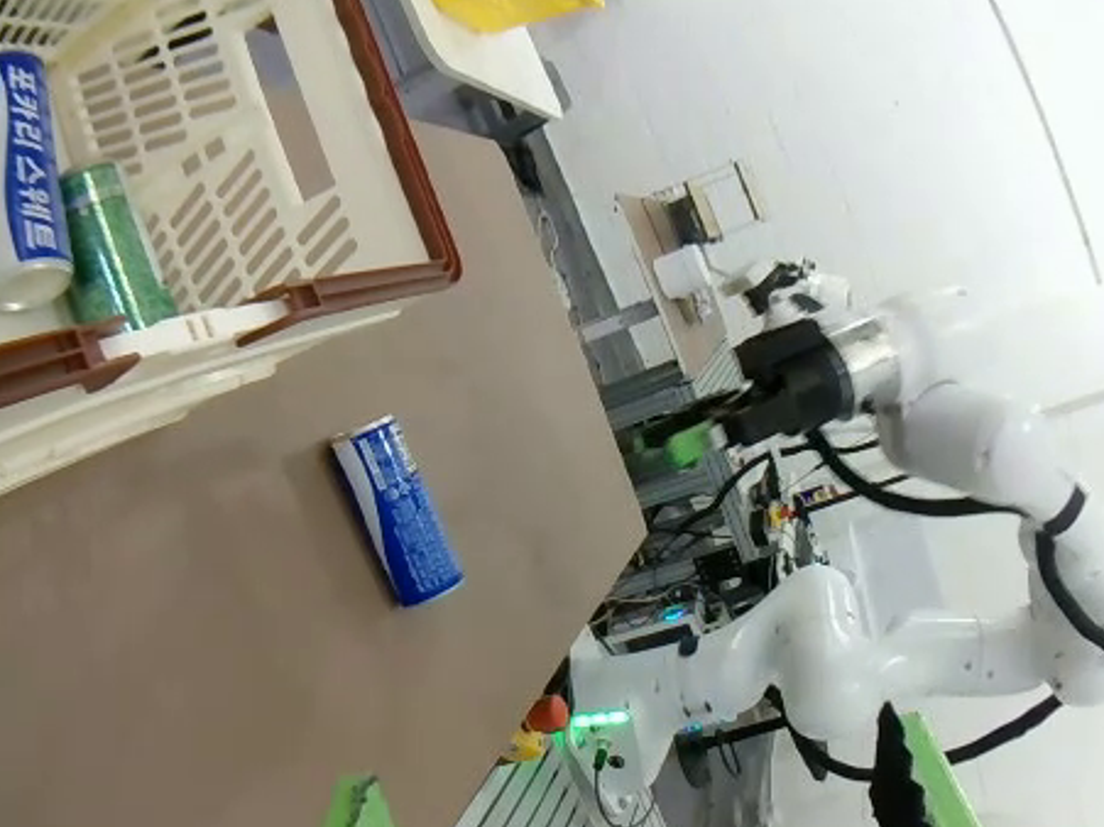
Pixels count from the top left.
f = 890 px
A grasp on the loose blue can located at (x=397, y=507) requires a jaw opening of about 2.1 inches.
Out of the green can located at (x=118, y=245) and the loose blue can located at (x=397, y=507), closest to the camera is the green can.
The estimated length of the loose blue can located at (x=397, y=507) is 5.2 inches.
